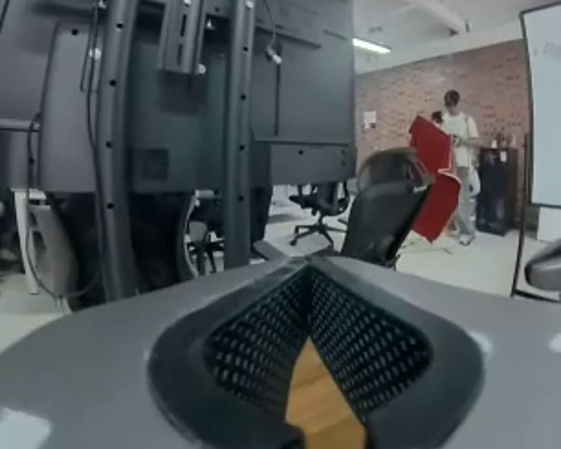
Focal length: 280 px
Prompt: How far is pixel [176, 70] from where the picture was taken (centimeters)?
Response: 41.2 cm

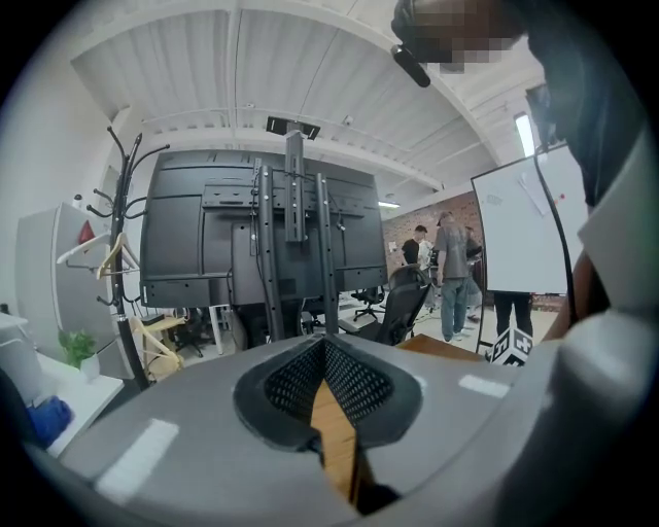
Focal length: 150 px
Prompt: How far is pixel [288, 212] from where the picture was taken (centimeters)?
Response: 54.9 cm

